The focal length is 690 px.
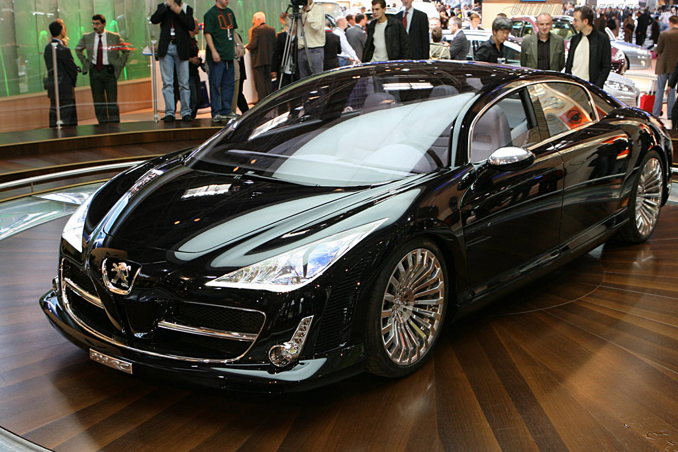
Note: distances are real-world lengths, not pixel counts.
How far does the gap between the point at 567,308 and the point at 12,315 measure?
281 cm

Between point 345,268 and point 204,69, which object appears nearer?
point 345,268

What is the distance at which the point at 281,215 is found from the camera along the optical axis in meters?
2.62

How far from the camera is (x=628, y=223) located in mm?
4500

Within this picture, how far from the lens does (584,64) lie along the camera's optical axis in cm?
731

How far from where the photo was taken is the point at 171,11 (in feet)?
28.7

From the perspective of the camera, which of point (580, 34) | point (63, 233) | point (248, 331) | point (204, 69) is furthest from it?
point (204, 69)

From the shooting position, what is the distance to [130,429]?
7.96ft

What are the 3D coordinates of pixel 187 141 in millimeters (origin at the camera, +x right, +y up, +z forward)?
(-1927, 1071, 8727)

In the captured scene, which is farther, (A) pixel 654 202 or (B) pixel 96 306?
(A) pixel 654 202

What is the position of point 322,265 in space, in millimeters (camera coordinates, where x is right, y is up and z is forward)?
(-59, -137, 2408)

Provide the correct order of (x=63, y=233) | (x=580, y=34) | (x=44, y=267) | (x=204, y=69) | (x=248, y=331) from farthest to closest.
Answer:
(x=204, y=69), (x=580, y=34), (x=44, y=267), (x=63, y=233), (x=248, y=331)

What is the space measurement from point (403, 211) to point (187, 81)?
7266mm

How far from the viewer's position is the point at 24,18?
8742 mm

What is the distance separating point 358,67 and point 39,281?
2.12 metres

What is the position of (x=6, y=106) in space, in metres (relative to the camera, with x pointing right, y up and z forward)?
(-4.16, 1.49, 8.57)

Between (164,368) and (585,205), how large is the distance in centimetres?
255

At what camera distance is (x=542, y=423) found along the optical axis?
2.51 metres

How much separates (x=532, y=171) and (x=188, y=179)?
1653mm

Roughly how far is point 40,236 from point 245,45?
27.9ft

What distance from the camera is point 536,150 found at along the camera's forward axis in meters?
3.47

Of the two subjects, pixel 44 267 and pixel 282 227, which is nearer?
pixel 282 227

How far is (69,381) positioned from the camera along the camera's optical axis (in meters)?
2.75
